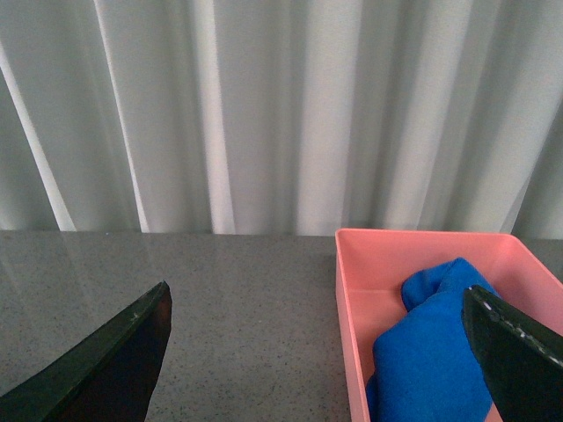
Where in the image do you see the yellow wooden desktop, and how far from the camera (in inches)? Not found
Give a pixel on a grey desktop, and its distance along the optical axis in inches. (237, 308), 19.9 in
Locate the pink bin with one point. (347, 308)
